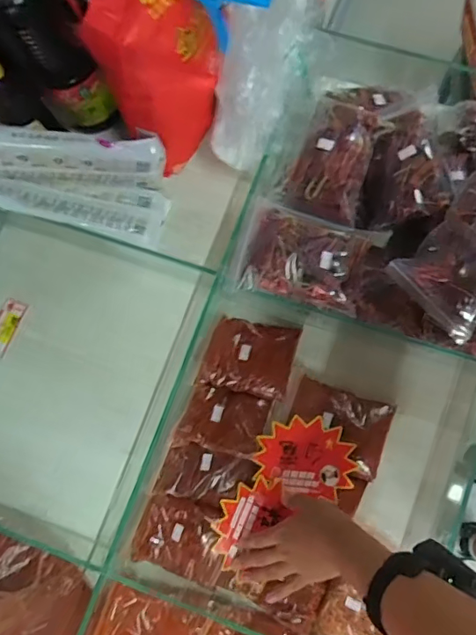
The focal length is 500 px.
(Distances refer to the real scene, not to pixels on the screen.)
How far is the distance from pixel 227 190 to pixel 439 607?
26.50 inches

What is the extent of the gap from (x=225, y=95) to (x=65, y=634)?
0.741 m

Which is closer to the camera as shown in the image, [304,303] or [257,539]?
[257,539]

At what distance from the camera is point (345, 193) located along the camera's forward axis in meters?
0.661

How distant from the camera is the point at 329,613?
60.2 cm

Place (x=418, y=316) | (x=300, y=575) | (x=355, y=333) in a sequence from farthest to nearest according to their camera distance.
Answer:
(x=355, y=333)
(x=418, y=316)
(x=300, y=575)

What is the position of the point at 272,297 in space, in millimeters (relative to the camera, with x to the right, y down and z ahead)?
(48, -24, 667)

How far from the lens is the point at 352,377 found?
27.61 inches

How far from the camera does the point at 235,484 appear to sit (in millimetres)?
663

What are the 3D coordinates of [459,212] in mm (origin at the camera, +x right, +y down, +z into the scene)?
(280, -131, 612)

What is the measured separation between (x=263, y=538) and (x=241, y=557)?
2.54 inches

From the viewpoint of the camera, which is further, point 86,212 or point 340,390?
point 86,212

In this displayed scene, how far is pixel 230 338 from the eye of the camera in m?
0.708

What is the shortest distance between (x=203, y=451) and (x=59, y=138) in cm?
45.8

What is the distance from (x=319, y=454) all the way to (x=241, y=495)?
120mm

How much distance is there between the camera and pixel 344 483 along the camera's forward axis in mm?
635

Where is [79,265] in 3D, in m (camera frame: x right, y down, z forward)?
(-0.250, -0.080, 0.841)

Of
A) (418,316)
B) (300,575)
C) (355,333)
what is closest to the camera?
(300,575)

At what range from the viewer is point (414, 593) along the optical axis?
381mm

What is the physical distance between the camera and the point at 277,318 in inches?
28.91

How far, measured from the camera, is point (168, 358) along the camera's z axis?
2.547ft

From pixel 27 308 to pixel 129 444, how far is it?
0.274 metres

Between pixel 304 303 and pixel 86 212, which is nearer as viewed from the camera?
pixel 304 303
